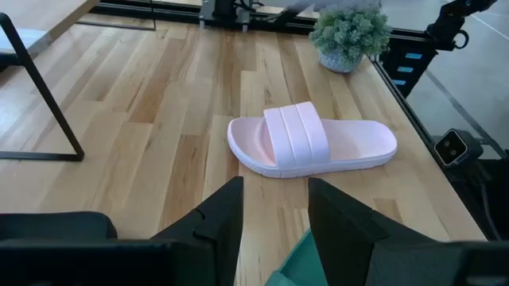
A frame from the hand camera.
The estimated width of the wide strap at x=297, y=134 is 6.9 cm.
